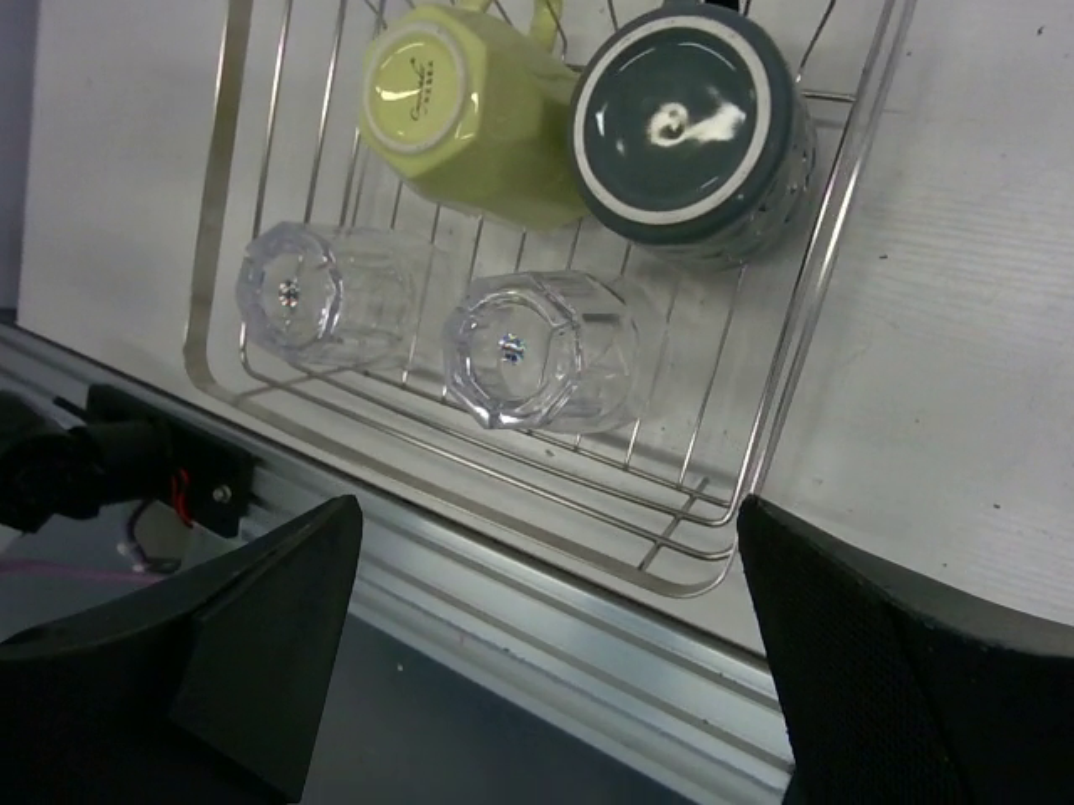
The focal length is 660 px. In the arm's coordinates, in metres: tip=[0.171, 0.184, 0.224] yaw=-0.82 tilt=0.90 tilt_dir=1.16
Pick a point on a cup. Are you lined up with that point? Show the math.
Cup: pixel (546, 351)
Going straight down, the gripper lands at: (736, 419)
Gap right in the image ≈ -0.051 m
Gap up in the image ≈ 0.033 m
Image right, in the arm's axes = (cos(yaw), sin(yaw)) = (cos(-0.82), sin(-0.82)) = (0.682, -0.731)
Image up, in the arm's axes = (-sin(yaw), cos(yaw)) = (0.731, 0.682)
Move = gap right × image right + gap up × image up = -0.051 × (0.682, -0.731) + 0.033 × (0.731, 0.682) = (-0.011, 0.060) m
Goal = tip + move = (0.171, 0.184) + (-0.011, 0.060) = (0.160, 0.244) m
Distance to move = √((-0.011)² + 0.060²) = 0.061 m
Lined up (within 0.02 m)? 0.061 ≥ 0.02, so no
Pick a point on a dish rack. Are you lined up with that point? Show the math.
Dish rack: pixel (640, 502)
Going straight down, the gripper lands at: (736, 419)
Gap right in the image ≈ -0.052 m
Gap up in the image ≈ -0.049 m
Image right, in the arm's axes = (cos(yaw), sin(yaw)) = (cos(-0.82), sin(-0.82)) = (0.682, -0.731)
Image up, in the arm's axes = (-sin(yaw), cos(yaw)) = (0.731, 0.682)
Move = gap right × image right + gap up × image up = -0.052 × (0.682, -0.731) + (-0.049) × (0.731, 0.682) = (-0.071, 0.005) m
Goal = tip + move = (0.171, 0.184) + (-0.071, 0.005) = (0.100, 0.189) m
Distance to move = √((-0.071)² + 0.005²) = 0.071 m
Lined up (within 0.02 m)? 0.071 ≥ 0.02, so no
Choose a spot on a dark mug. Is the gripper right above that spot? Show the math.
Dark mug: pixel (692, 126)
Going straight down, the gripper lands at: (736, 419)
Gap right in the image ≈ 0.007 m (as if seen from straight overhead; perspective puts the point's pixel left of the landing spot)
Gap up in the image ≈ 0.110 m
Image right, in the arm's axes = (cos(yaw), sin(yaw)) = (cos(-0.82), sin(-0.82)) = (0.682, -0.731)
Image up, in the arm's axes = (-sin(yaw), cos(yaw)) = (0.731, 0.682)
Move = gap right × image right + gap up × image up = 0.007 × (0.682, -0.731) + 0.110 × (0.731, 0.682) = (0.085, 0.070) m
Goal = tip + move = (0.171, 0.184) + (0.085, 0.070) = (0.256, 0.254) m
Distance to move = √(0.085² + 0.070²) = 0.110 m
Lined up (within 0.02 m)? 0.110 ≥ 0.02, so no
